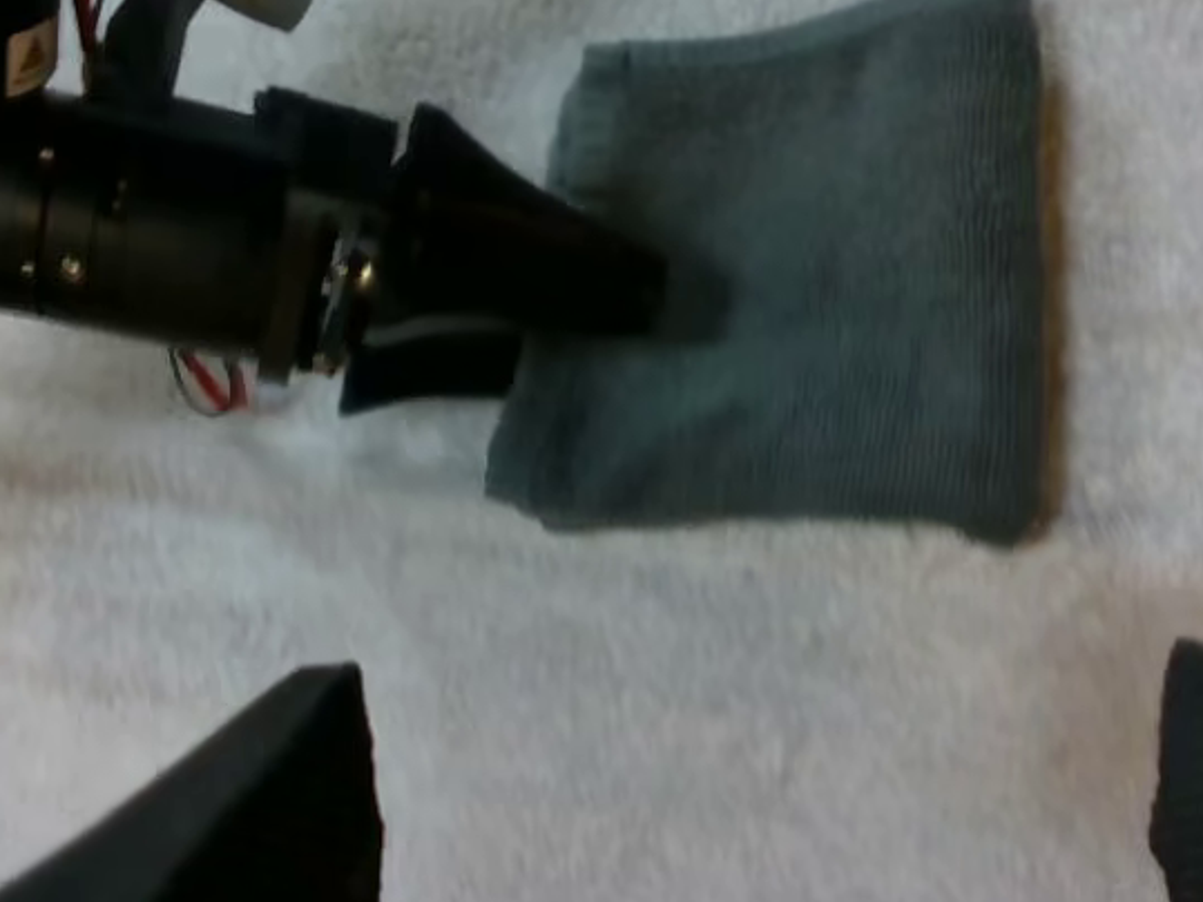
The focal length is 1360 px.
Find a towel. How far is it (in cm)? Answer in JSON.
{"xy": [826, 173], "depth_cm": 38.8}
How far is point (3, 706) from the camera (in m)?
0.475
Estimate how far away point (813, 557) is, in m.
0.370
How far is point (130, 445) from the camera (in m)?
0.476
